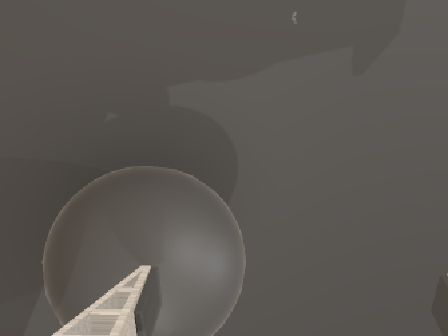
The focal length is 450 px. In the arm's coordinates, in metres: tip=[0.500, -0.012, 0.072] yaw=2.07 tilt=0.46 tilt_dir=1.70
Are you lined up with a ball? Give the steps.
Ball: pixel (154, 236)
Where the gripper would land: (199, 140)
Offset right in the picture: about -0.029 m
Offset up in the picture: about 0.002 m
Picture right, in the arm's axes = (cos(yaw), sin(yaw)) = (cos(2.07), sin(2.07)) = (-0.479, 0.878)
Picture up, in the arm's axes = (-sin(yaw), cos(yaw)) = (-0.878, -0.479)
Move = offset right * picture right + offset up * picture up = -0.029 * (-0.479, 0.878) + 0.002 * (-0.878, -0.479) = (0.012, -0.026) m
New position = tip + move = (0.500, -0.012) + (0.012, -0.026) = (0.512, -0.038) m
Length of the move = sqrt(0.012^2 + (-0.026)^2) = 0.029 m
Lined up (within 0.02 m)? 0.029 >= 0.02, so no
